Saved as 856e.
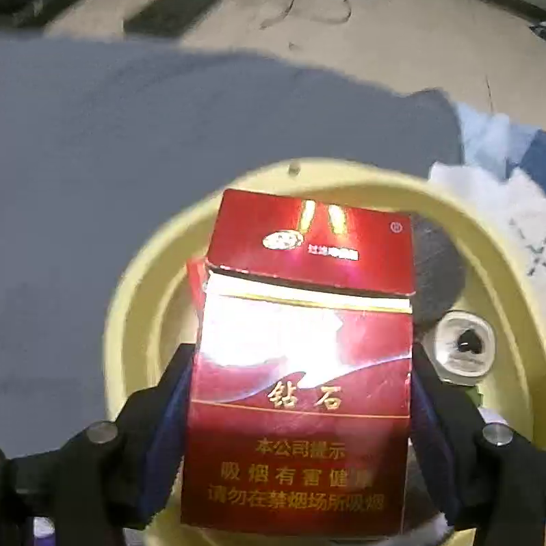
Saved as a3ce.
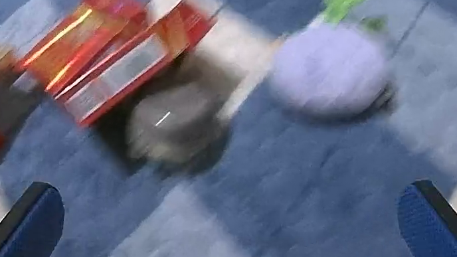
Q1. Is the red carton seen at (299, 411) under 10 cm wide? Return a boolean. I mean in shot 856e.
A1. true

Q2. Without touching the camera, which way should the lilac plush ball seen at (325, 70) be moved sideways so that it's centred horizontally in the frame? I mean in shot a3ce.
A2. left

